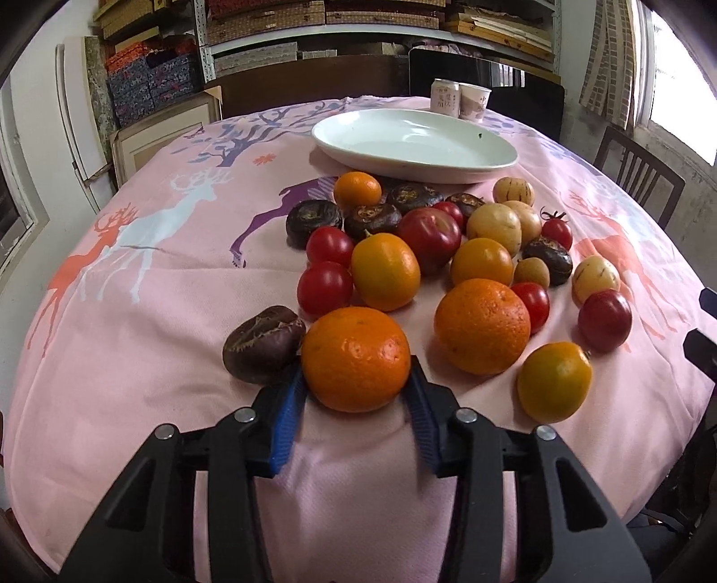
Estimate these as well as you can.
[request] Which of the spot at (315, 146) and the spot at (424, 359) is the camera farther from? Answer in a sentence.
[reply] Comparing the spot at (424, 359) and the spot at (315, 146), the more distant object is the spot at (315, 146).
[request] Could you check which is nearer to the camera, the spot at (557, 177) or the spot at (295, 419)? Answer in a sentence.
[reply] From the camera's viewpoint, the closer of the spot at (557, 177) and the spot at (295, 419) is the spot at (295, 419).
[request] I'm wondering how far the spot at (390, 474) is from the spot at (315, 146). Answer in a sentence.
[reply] The segment joining the spot at (315, 146) and the spot at (390, 474) has a length of 0.370 m.
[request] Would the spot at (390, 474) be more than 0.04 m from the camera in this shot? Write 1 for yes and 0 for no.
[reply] 1
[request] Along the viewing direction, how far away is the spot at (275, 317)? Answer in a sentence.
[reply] From the look of it, the spot at (275, 317) is 0.116 m from the camera.
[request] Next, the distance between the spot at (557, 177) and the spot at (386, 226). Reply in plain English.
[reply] Straight-line distance, the spot at (557, 177) to the spot at (386, 226): 0.309 m.
